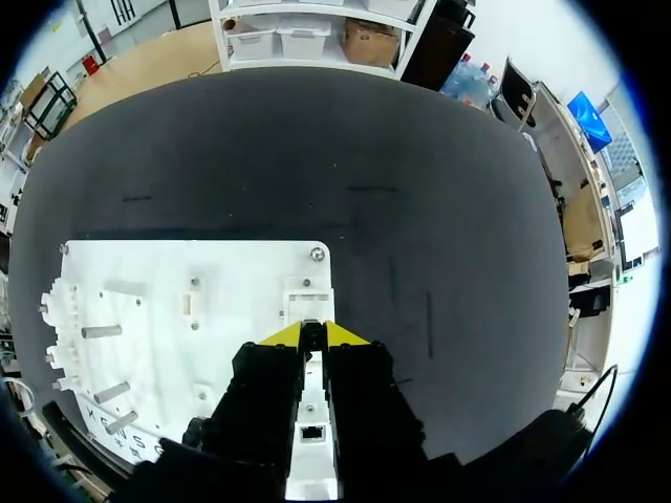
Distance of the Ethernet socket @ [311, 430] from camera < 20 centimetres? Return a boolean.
True

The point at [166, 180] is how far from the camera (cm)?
15.3 centimetres.

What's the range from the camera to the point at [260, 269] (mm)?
142 millimetres.

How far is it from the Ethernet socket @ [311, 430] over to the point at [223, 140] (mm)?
235 millimetres.

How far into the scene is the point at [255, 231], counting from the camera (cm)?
15.3 centimetres.

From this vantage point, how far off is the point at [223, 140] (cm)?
16.8 centimetres.

